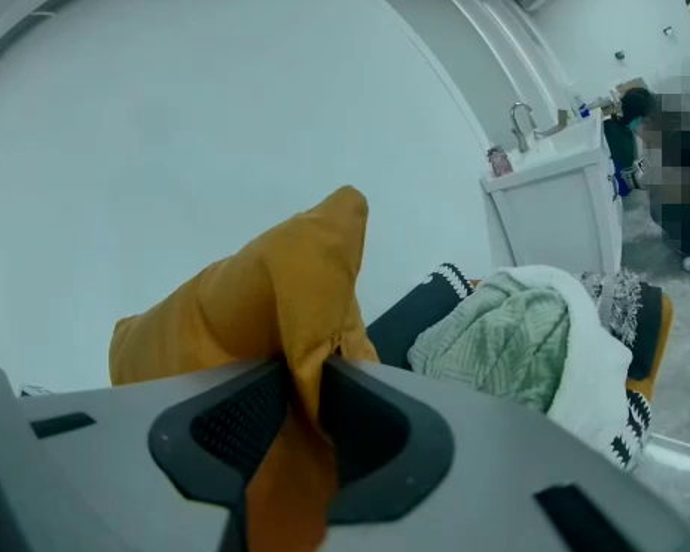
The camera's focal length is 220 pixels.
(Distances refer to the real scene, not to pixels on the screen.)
what is distance between pixel 259,43 and pixel 452,256
109 centimeters
From the camera, how far is pixel 452,256?
85 centimeters
Judging by depth only, is pixel 440,180 nearer to the viewer than pixel 259,192? Reply YES or NO.
NO
In terms of depth, which comes first from the camera: pixel 116,274 or pixel 372,115?
Pixel 116,274
does pixel 327,188 exceed 50 centimeters in distance from the camera
Reply YES or NO.
YES
